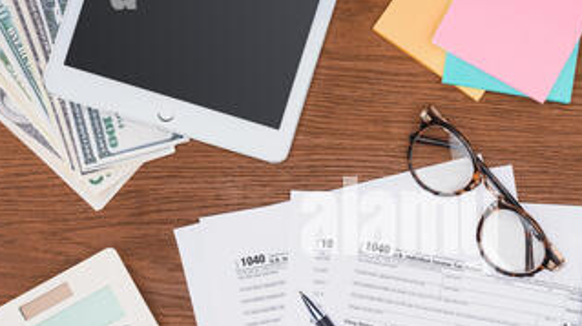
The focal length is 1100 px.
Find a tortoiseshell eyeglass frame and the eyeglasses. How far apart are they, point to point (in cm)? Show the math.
Tortoiseshell eyeglass frame: at (493, 188), depth ~ 76.0 cm
Eyeglasses: at (500, 217), depth ~ 76.5 cm
Gap in the image plane ~ 2.1 cm
Depth gap = 76.5 - 76.0 = 0.5 cm
Distance = sqrt(gap in the image plane**2 + depth gap**2) = sqrt(2.1**2 + 0.5**2) = 2.2 cm
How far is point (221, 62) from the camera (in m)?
0.738
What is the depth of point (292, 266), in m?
0.767
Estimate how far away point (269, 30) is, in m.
0.739
